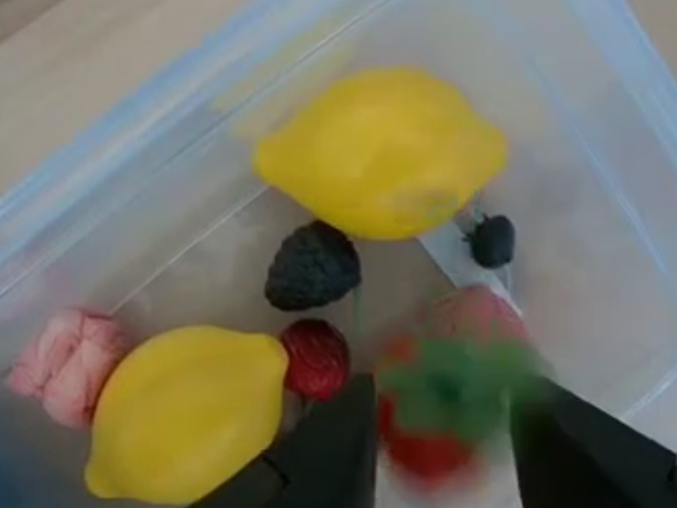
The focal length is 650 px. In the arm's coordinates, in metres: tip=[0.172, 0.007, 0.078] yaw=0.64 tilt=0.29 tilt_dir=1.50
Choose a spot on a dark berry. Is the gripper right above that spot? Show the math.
Dark berry: at (314, 272)
Where the gripper would land: (345, 312)
Gap right in the image ≈ -0.011 m
Gap up in the image ≈ 0.015 m
Image right, in the arm's axes = (cos(yaw), sin(yaw)) = (cos(0.64), sin(0.64)) = (0.802, 0.597)
Image up, in the arm's axes = (-sin(yaw), cos(yaw)) = (-0.597, 0.802)
Move = gap right · image right + gap up · image up = -0.011 · (0.802, 0.597) + 0.015 · (-0.597, 0.802) = (-0.018, 0.005) m
Target = tip + move = (0.172, 0.007) + (-0.018, 0.005) = (0.154, 0.012) m
Distance to move = √((-0.018)² + 0.005²) = 0.019 m
Lined up (within 0.02 m)? 0.019 < 0.02, so yes
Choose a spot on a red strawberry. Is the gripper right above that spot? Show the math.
Red strawberry: at (314, 342)
Where the gripper would land: (345, 312)
Gap right in the image ≈ -0.011 m
Gap up in the image ≈ -0.005 m
Image right, in the arm's axes = (cos(yaw), sin(yaw)) = (cos(0.64), sin(0.64)) = (0.802, 0.597)
Image up, in the arm's axes = (-sin(yaw), cos(yaw)) = (-0.597, 0.802)
Move = gap right · image right + gap up · image up = -0.011 · (0.802, 0.597) + (-0.005) · (-0.597, 0.802) = (-0.006, -0.011) m
Target = tip + move = (0.172, 0.007) + (-0.006, -0.011) = (0.166, -0.004) m
Distance to move = √((-0.006)² + (-0.011)²) = 0.013 m
Lined up (within 0.02 m)? 0.013 < 0.02, so yes
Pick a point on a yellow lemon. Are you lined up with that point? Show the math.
Yellow lemon: at (386, 153)
Where the gripper would land: (345, 312)
Gap right in the image ≈ 0.005 m
Gap up in the image ≈ 0.045 m
Image right, in the arm's axes = (cos(yaw), sin(yaw)) = (cos(0.64), sin(0.64)) = (0.802, 0.597)
Image up, in the arm's axes = (-sin(yaw), cos(yaw)) = (-0.597, 0.802)
Move = gap right · image right + gap up · image up = 0.005 · (0.802, 0.597) + 0.045 · (-0.597, 0.802) = (-0.023, 0.039) m
Target = tip + move = (0.172, 0.007) + (-0.023, 0.039) = (0.149, 0.046) m
Distance to move = √((-0.023)² + 0.039²) = 0.045 m
Lined up (within 0.02 m)? 0.045 ≥ 0.02, so no
